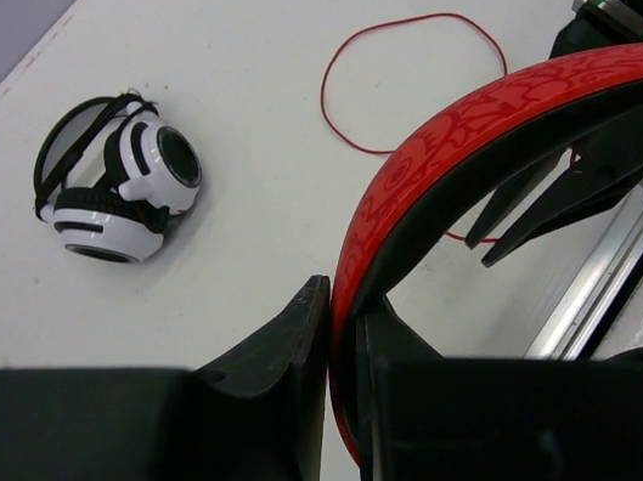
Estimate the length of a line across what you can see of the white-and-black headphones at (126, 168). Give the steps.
Actual span ≈ 13.9 cm
Edge pixels: (58, 231), (171, 127)
Span in the image = √((171 - 58)² + (231 - 127)²) = 154 px
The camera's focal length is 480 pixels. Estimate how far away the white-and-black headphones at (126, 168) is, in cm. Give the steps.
Distance = focal length × actual span / span in the image = 480 × 13.9 / 154 = 43.3 cm
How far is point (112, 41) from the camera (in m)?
0.59
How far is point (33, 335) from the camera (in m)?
0.49
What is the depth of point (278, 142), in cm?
51.0
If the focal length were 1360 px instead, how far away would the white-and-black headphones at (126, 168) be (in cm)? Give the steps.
Distance = focal length × actual span / span in the image = 1360 × 13.9 / 154 = 122.8 cm
